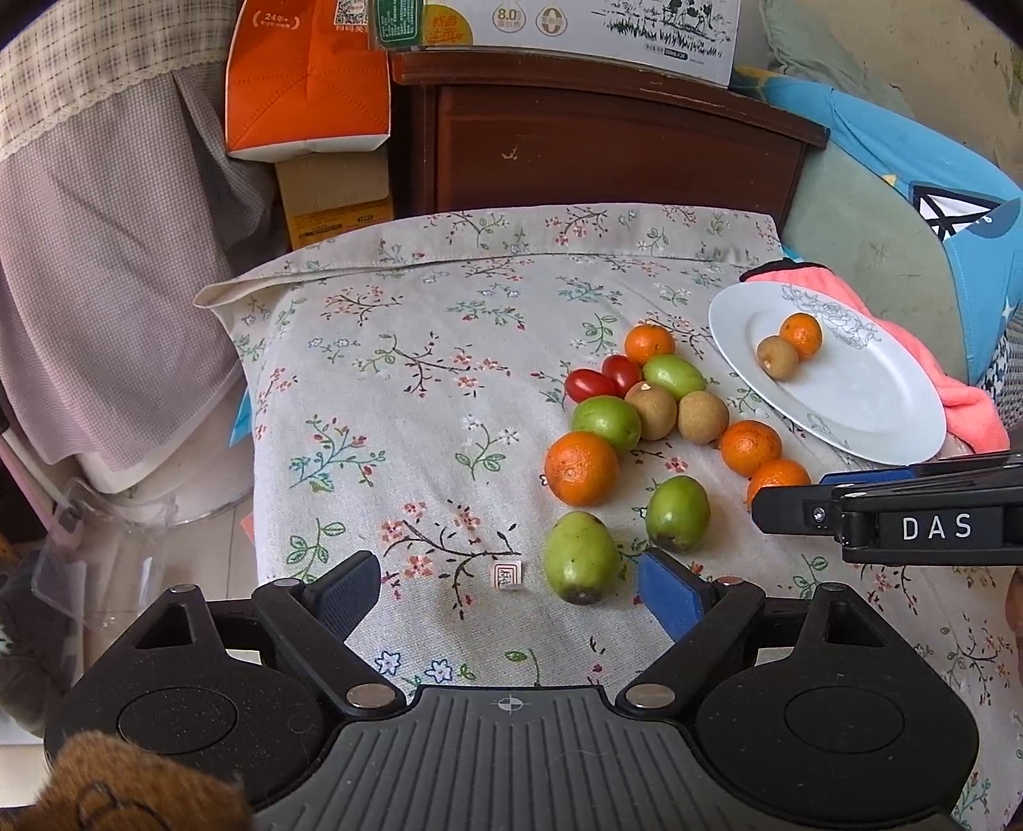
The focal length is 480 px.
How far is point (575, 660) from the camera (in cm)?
15.9
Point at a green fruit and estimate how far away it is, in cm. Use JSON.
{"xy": [580, 558], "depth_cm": 16.4}
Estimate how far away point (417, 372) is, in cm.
26.5
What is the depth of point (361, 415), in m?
0.237
